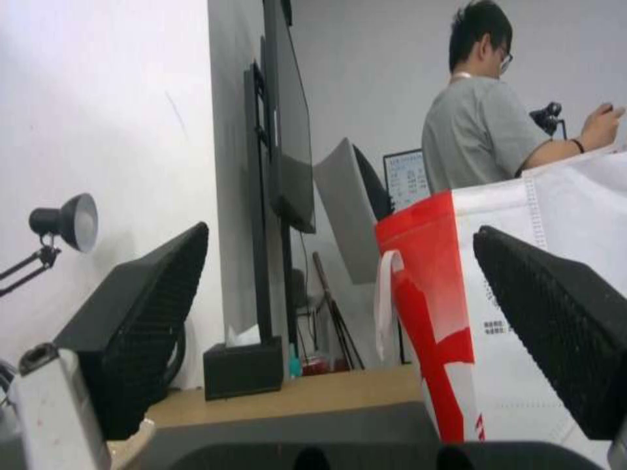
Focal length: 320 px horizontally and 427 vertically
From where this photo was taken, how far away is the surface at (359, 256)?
About 2.122m.
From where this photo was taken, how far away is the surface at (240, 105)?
About 1.287m.
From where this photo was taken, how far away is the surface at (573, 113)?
About 2.918m.
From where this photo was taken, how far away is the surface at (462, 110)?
About 1.194m.
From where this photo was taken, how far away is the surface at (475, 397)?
About 0.371m.
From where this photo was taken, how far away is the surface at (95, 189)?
About 1.019m.
